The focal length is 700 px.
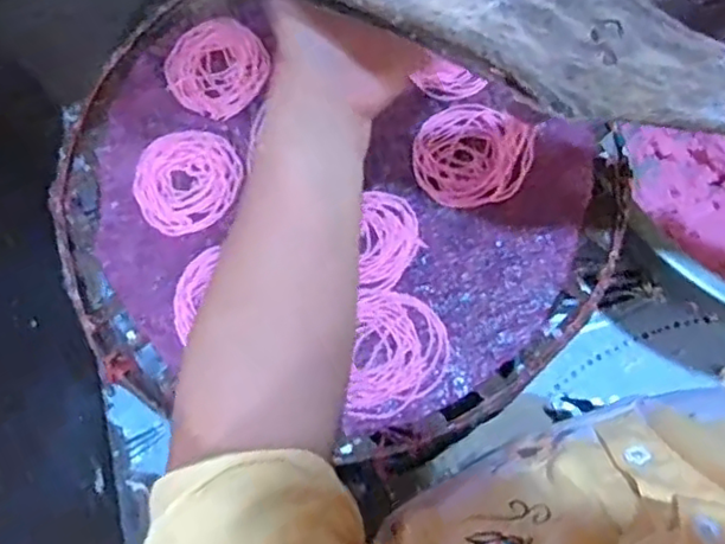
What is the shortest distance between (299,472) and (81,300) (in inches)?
9.40

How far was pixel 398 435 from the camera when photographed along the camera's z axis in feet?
1.424

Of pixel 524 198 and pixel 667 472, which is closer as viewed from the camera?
pixel 667 472

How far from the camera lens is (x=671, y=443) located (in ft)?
1.132

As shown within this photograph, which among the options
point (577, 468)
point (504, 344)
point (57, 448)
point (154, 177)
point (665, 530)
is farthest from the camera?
point (57, 448)

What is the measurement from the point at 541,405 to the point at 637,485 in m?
0.300

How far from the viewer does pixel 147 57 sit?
53.2 centimetres

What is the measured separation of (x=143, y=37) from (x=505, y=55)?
0.348 metres

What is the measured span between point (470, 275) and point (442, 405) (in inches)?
3.28

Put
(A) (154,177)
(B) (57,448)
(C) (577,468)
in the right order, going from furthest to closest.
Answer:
1. (B) (57,448)
2. (A) (154,177)
3. (C) (577,468)

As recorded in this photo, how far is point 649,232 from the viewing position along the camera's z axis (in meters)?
0.488

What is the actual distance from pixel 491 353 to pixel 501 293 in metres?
0.039

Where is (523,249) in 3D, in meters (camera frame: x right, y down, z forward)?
(0.106, -0.015, 0.451)

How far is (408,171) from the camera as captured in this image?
18.97 inches

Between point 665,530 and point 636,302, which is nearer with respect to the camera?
point 665,530

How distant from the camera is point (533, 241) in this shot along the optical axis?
45.1cm

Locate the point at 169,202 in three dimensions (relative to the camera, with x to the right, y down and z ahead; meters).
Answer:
(-0.130, -0.050, 0.500)

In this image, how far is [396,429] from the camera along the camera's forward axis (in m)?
0.435

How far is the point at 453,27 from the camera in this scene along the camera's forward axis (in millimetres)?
292

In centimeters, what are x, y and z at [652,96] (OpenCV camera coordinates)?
(13.0, -7.8, 29.5)

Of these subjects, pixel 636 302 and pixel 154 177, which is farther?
pixel 636 302

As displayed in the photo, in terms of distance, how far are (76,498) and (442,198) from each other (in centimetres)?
38.1

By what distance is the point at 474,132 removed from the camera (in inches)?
18.81
